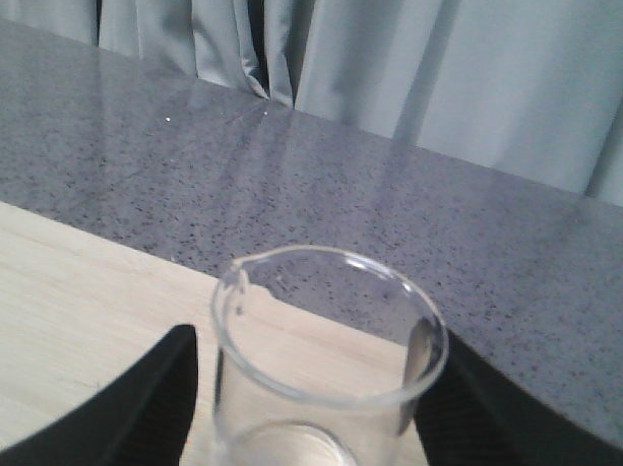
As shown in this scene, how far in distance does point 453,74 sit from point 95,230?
37.5 cm

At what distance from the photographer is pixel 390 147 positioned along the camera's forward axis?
1.536ft

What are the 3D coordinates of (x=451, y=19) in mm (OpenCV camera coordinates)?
(133, -202, 470)

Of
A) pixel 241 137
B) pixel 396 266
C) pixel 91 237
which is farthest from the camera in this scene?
pixel 241 137

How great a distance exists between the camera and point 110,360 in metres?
0.157

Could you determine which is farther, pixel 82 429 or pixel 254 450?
pixel 254 450

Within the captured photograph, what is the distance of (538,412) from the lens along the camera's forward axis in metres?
0.077

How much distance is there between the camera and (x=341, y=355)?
0.593 feet

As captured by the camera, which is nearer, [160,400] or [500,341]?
[160,400]

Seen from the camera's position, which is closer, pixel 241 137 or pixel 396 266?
pixel 396 266

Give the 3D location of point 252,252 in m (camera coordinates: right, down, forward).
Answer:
(-0.031, 0.010, 0.262)

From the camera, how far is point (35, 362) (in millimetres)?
151

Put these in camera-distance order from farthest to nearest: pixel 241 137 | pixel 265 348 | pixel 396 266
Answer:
pixel 241 137 > pixel 396 266 > pixel 265 348

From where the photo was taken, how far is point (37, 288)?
0.583 feet

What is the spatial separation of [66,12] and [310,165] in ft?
1.171

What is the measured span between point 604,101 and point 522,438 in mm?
453

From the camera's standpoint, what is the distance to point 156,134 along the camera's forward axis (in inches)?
14.61

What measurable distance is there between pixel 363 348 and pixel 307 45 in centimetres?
36.9

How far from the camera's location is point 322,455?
110 mm

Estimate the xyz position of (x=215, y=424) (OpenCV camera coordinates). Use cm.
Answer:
(-2.7, 5.4, 14.3)

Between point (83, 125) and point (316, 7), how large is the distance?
0.235 m

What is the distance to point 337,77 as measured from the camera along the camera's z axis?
0.489 meters

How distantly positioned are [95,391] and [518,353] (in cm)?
18.4
